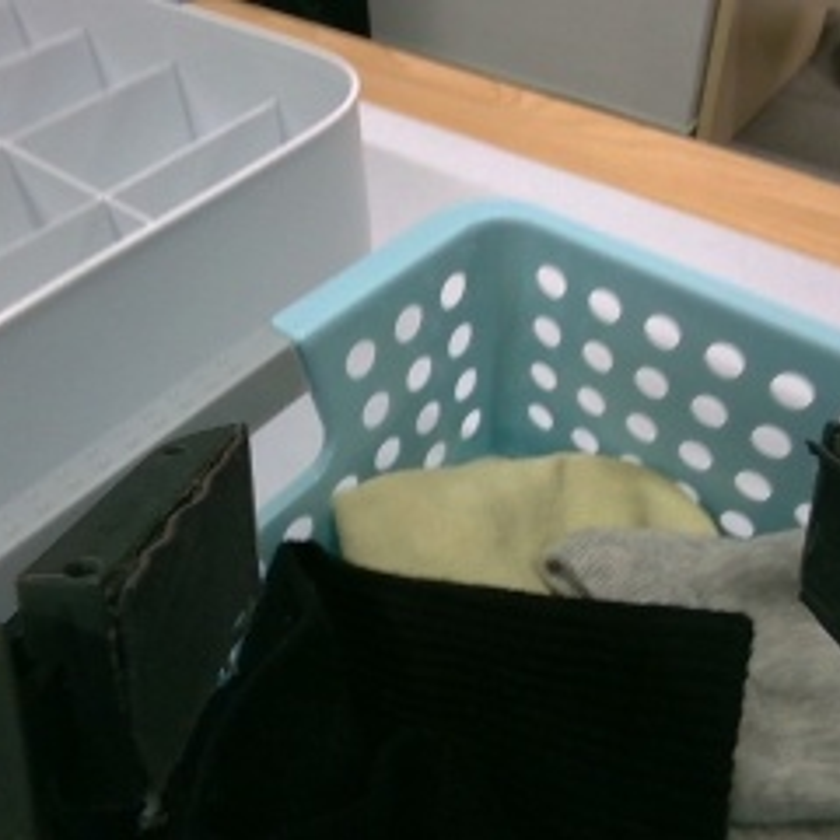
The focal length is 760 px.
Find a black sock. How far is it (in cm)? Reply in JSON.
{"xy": [498, 698], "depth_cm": 14.5}
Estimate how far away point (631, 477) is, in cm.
19.5
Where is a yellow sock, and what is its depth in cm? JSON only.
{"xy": [498, 509], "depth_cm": 18.5}
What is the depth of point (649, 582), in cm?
17.1
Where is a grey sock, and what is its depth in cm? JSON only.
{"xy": [796, 698], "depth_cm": 15.0}
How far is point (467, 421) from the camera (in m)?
0.21
